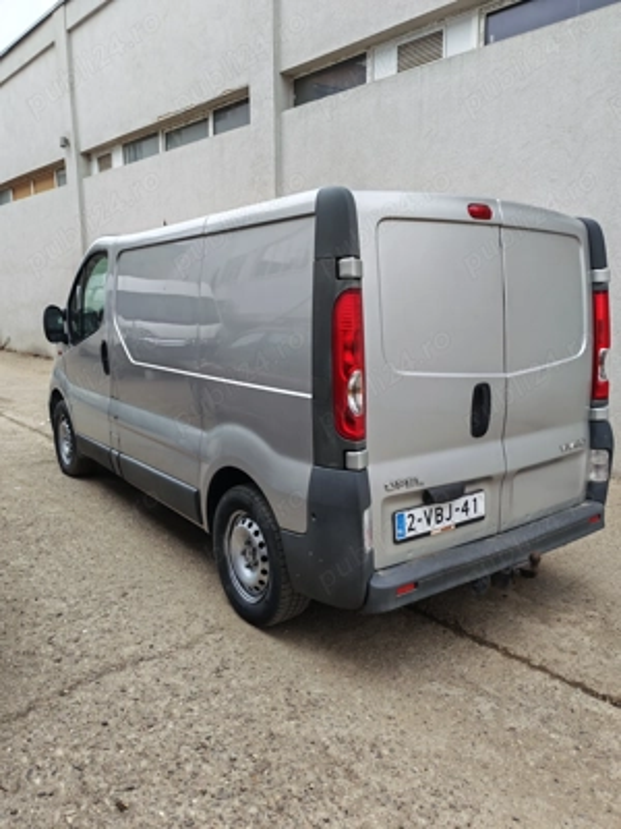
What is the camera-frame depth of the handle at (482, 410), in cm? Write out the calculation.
Edges: (482, 382), (479, 438)
True span parallel to the image plane ≈ 24.0 cm
Span in pixels = √((482 - 479)² + (438 - 382)²) = 56 px
Focal length ≈ 650 px
Distance = focal length · true span / span in pixels = 650 · 24.0 / 56 = 278.6 cm
